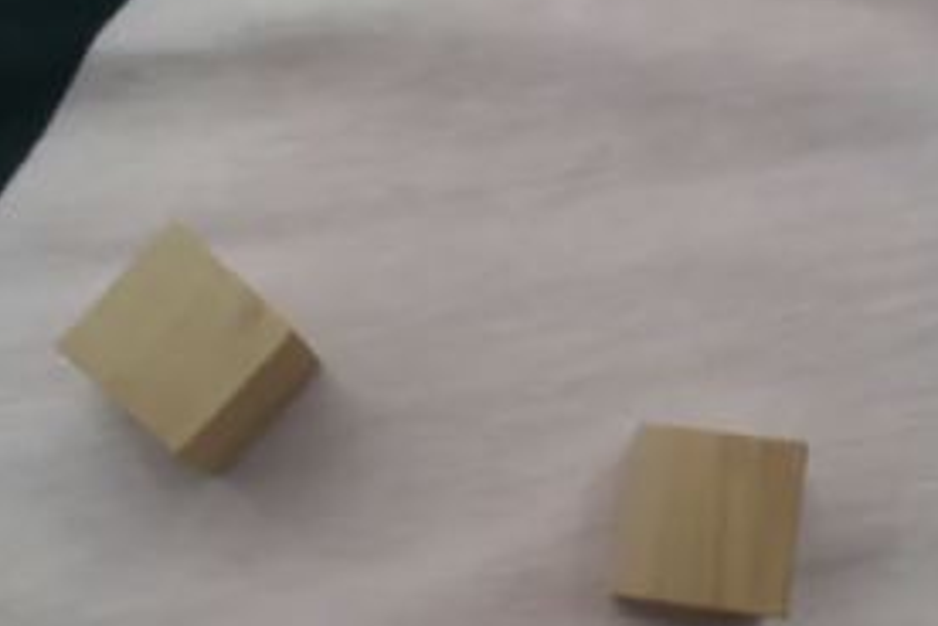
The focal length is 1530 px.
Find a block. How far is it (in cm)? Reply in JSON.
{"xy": [185, 348], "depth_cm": 26.4}
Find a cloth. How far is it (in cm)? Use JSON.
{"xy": [902, 205], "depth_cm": 29.1}
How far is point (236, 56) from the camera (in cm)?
29.7
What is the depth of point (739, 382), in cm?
29.0
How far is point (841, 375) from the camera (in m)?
0.289
